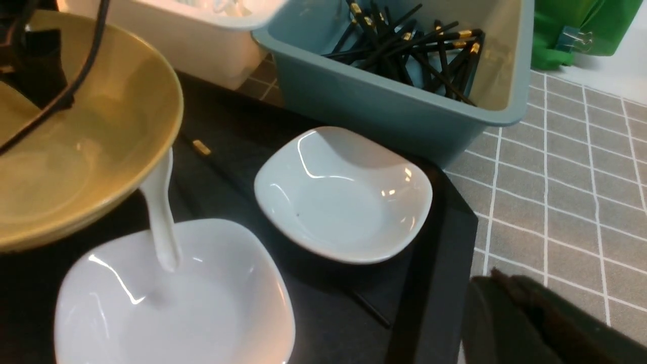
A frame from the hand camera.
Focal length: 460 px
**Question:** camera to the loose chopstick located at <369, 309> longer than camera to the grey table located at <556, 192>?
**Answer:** no

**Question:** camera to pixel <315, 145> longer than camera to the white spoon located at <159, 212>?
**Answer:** yes

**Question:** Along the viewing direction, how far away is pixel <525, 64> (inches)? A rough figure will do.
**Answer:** 16 inches.

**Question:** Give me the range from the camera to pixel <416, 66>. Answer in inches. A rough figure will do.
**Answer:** Looks like 21 inches.

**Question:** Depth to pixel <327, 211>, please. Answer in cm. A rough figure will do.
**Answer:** 37 centimeters.

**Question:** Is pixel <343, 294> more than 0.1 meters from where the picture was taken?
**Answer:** yes

